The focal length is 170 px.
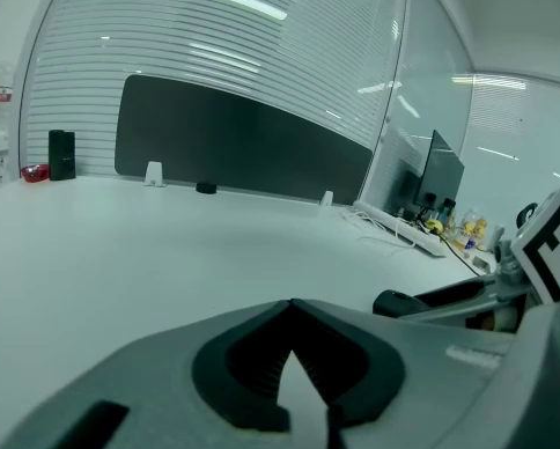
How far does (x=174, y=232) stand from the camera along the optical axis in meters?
0.230

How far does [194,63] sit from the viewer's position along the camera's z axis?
0.301 meters

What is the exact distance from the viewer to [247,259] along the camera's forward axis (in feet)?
0.734

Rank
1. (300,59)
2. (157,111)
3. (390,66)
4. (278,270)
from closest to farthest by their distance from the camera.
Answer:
1. (278,270)
2. (157,111)
3. (300,59)
4. (390,66)

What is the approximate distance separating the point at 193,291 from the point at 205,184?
0.335 meters

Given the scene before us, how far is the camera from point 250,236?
0.279 meters

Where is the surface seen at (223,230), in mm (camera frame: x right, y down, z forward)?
(-90, 11, 274)

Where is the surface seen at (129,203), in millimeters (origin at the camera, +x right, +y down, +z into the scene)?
(-277, -36, 262)

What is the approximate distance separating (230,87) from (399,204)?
971 mm

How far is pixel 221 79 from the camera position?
0.345 m

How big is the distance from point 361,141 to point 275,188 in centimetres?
39.8

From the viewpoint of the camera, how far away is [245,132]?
0.407m

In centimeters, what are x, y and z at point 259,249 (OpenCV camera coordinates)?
(-3.0, 3.7, 25.4)

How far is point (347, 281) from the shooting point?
0.229 meters

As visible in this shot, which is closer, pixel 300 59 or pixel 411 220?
pixel 300 59

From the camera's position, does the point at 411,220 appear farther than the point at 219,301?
Yes

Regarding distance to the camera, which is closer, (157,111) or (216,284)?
(216,284)

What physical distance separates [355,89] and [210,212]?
627mm

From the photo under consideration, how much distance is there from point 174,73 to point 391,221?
0.743m

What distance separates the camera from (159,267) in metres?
0.164

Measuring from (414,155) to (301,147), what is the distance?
749mm

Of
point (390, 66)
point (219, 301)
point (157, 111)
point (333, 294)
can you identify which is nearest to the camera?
point (219, 301)

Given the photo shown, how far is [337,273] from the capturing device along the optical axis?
0.242 metres
